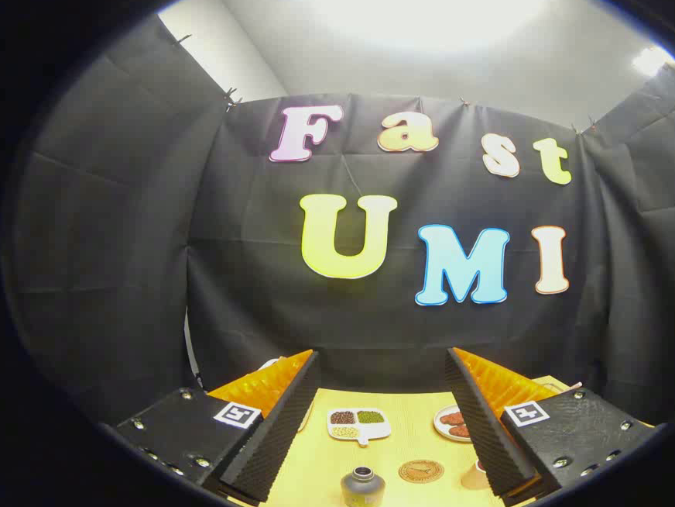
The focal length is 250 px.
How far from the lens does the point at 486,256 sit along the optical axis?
727mm

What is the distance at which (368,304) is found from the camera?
2.495ft

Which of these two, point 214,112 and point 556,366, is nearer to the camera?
point 556,366

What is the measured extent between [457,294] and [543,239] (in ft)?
1.408

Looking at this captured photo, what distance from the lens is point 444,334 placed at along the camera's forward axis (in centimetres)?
71.9

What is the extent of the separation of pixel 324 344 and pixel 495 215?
75.9 cm

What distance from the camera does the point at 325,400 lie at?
663mm

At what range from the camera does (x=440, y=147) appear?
31.27 inches

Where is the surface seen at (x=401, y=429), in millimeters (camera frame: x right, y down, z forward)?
(135, 521, 489)

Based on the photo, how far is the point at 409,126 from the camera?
828 millimetres

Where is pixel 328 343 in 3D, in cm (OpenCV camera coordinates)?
(-3.7, 32.4, 76.4)

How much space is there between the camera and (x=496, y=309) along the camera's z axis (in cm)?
70.3

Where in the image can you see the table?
[315, 468]

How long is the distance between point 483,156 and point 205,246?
1096mm

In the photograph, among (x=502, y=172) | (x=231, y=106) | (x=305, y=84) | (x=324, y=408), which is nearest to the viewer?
(x=324, y=408)

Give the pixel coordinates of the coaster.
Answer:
(421, 471)

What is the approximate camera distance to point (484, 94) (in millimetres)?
1047

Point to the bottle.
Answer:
[362, 488]

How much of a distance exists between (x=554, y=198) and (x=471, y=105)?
58.6 cm

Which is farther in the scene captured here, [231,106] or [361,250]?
[231,106]
